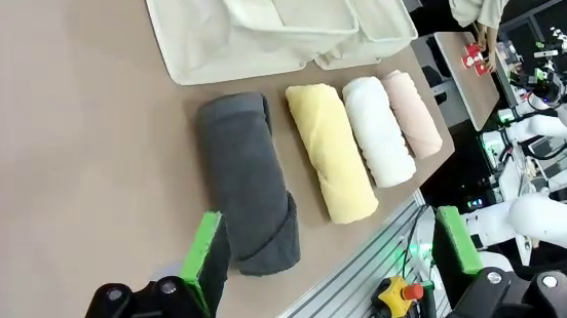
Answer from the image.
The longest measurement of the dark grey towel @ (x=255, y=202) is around 19.9 cm.
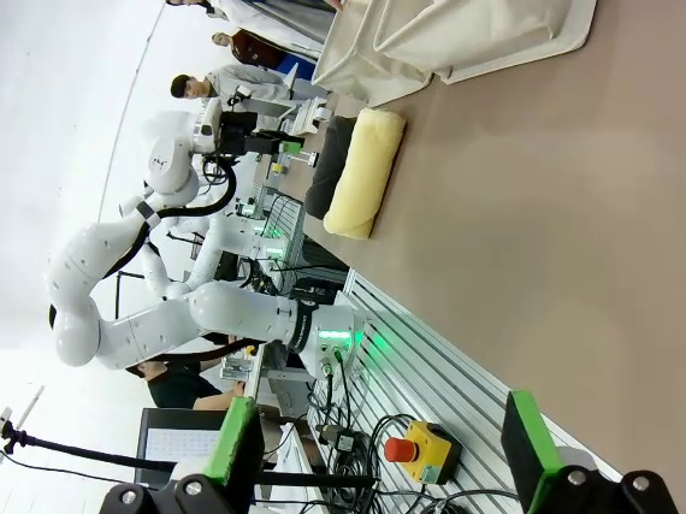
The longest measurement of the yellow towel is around 20.6 cm.
